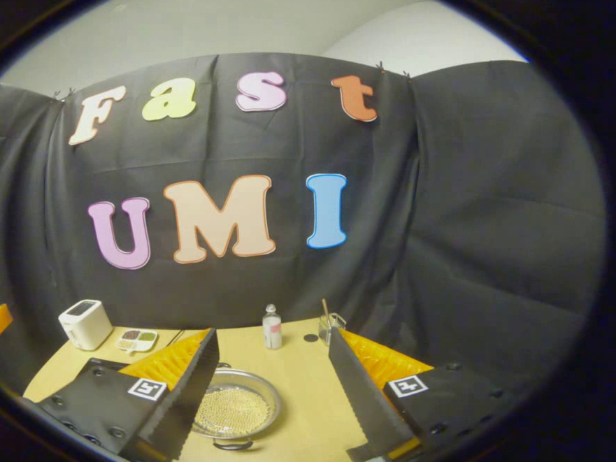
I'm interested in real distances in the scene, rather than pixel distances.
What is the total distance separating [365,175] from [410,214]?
1.142 ft

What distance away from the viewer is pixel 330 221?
0.920m

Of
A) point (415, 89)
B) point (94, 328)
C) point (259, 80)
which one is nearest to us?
point (94, 328)

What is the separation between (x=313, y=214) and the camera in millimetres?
902

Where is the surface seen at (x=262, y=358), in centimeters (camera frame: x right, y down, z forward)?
(-13.6, 48.9, 62.8)

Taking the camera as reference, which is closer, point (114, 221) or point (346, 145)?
point (114, 221)

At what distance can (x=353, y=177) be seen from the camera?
0.947 m

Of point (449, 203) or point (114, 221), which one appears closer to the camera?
point (114, 221)

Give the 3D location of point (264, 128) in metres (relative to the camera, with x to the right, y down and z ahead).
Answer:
(-0.156, -0.461, 0.784)

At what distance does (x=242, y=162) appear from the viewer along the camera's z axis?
763 mm

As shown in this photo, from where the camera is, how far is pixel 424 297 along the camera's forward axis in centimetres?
96.4

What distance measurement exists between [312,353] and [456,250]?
75.5 centimetres

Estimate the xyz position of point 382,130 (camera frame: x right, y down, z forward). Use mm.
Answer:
(387, -563, 973)

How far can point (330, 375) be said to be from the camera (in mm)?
556

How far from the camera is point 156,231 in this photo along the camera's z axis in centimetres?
69.3

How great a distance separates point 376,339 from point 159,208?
126.2 centimetres

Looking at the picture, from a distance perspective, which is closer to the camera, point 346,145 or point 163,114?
point 163,114

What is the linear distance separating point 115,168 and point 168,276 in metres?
0.552

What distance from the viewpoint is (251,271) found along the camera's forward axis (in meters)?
0.829

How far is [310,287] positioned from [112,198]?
0.939m

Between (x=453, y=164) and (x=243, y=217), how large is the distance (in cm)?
95.8

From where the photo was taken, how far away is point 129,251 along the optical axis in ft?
2.184

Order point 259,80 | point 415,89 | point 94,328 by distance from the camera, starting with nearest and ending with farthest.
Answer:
1. point 94,328
2. point 259,80
3. point 415,89
